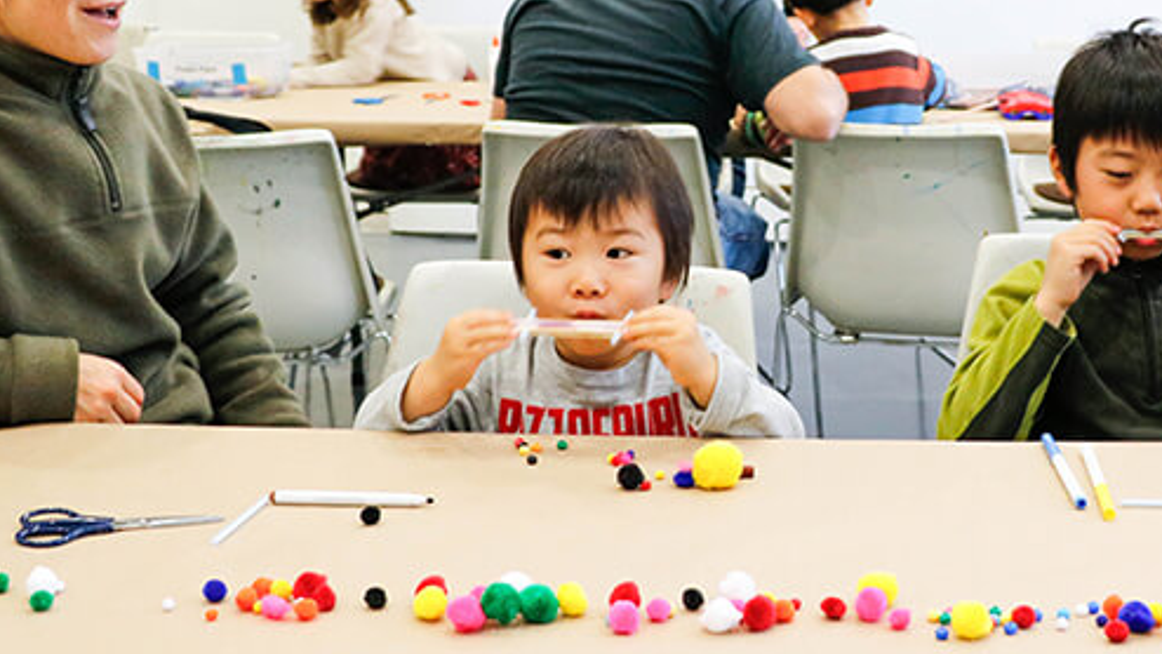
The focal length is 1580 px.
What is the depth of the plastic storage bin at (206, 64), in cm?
390.8
